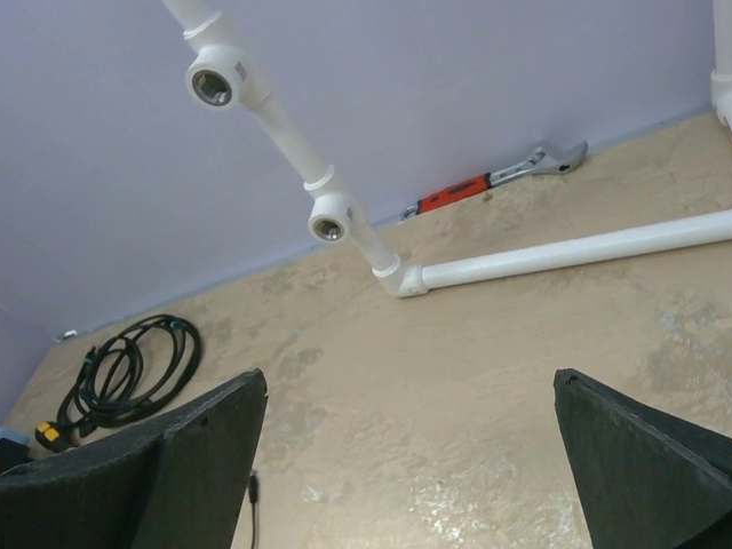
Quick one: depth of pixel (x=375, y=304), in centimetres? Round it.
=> 58 centimetres
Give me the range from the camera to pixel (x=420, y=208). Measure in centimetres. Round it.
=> 66 centimetres
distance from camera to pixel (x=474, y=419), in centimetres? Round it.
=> 42 centimetres
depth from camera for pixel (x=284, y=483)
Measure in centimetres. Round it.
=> 48 centimetres
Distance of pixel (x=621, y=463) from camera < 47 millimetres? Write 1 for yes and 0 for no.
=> 0
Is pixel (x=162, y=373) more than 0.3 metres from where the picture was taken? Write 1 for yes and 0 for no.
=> 1
